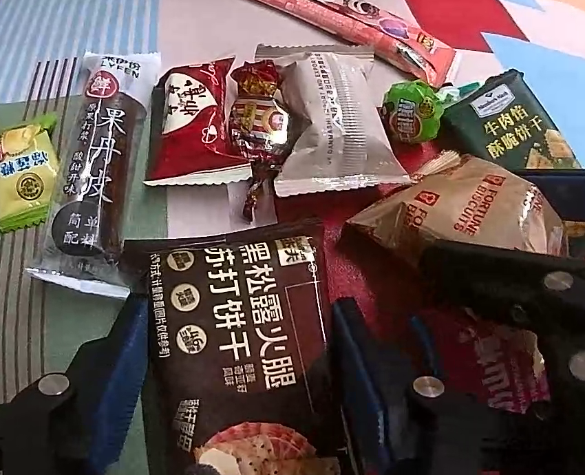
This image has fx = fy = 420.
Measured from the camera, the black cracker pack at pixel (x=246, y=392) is 10 cm away.
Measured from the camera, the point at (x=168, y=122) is 13 cm away.
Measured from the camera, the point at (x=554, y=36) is 25 cm away.
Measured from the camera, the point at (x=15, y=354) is 11 cm away.
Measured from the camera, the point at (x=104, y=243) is 12 cm away.
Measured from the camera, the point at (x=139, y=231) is 13 cm away.
